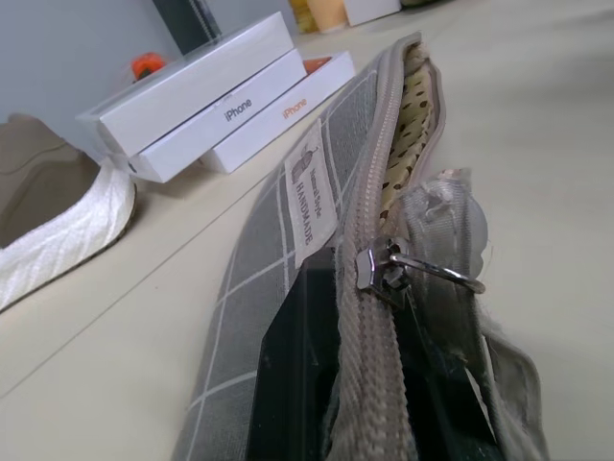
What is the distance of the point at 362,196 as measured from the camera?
0.079m

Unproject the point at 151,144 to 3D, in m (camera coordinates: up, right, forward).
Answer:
(0.067, -0.116, 0.283)

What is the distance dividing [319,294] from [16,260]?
0.962 ft

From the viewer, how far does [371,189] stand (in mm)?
80

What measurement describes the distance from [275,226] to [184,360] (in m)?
0.075

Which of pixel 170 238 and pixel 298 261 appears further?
pixel 170 238

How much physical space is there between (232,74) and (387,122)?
0.250 m

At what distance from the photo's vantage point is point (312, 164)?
13.8 centimetres

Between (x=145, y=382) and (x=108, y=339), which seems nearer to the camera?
(x=145, y=382)

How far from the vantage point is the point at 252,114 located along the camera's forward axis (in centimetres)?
32.3

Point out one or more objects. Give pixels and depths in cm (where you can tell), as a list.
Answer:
- white boxes (220,107): 30.4 cm
- grid pouch (288,288)

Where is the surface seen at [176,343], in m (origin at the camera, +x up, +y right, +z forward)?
(-0.052, -0.061, 0.178)

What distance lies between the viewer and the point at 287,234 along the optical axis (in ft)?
0.433

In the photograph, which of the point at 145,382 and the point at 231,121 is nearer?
the point at 145,382

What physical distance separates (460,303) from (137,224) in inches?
11.88

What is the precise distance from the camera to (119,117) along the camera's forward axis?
0.868 feet

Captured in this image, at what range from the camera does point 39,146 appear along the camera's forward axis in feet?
0.892

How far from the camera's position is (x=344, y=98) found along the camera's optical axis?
14.8 cm
